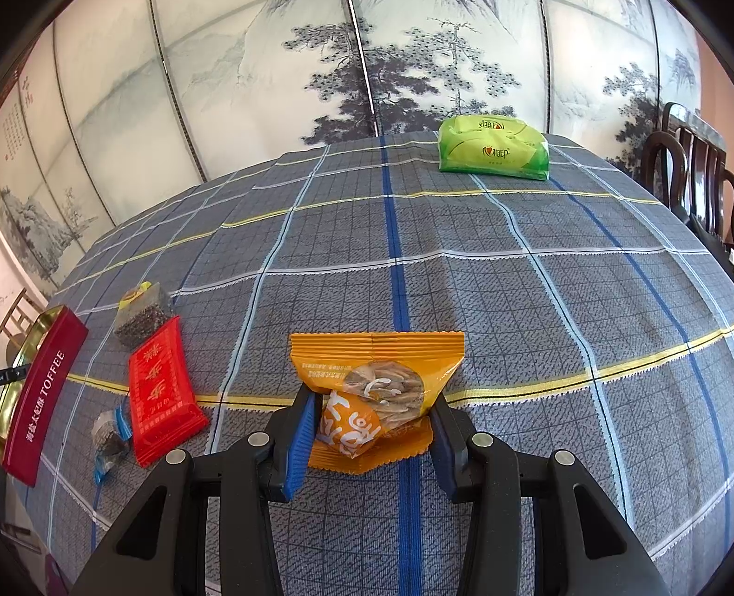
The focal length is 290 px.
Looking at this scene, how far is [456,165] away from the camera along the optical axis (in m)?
0.306

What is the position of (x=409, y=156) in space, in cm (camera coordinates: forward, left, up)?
(37.9, -6.1, 20.7)

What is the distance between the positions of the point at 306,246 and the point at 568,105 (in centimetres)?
87.4

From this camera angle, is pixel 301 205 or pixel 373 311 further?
pixel 301 205

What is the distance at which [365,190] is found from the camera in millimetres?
313

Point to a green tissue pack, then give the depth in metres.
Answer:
[493, 145], 0.275 metres

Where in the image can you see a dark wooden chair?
(693, 168)

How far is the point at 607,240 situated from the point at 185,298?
1.293 feet

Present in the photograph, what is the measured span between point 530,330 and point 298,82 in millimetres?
699

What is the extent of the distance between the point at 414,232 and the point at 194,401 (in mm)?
204

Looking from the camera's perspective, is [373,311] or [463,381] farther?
[373,311]

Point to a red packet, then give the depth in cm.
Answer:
[159, 391], 14.2 cm

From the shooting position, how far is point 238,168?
679mm

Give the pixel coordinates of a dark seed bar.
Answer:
(142,314)

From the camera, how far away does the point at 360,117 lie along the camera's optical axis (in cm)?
59.3

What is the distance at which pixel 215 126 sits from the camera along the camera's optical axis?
0.586 metres

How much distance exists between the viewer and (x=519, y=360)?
133mm

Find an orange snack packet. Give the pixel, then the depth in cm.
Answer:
(377, 382), 9.3 cm

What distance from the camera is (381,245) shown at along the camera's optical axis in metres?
0.227

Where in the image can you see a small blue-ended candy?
(108, 437)

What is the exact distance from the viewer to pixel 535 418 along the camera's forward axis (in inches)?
4.35

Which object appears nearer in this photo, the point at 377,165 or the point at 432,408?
the point at 432,408

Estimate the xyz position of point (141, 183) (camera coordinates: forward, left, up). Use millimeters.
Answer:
(667, 738, 386)
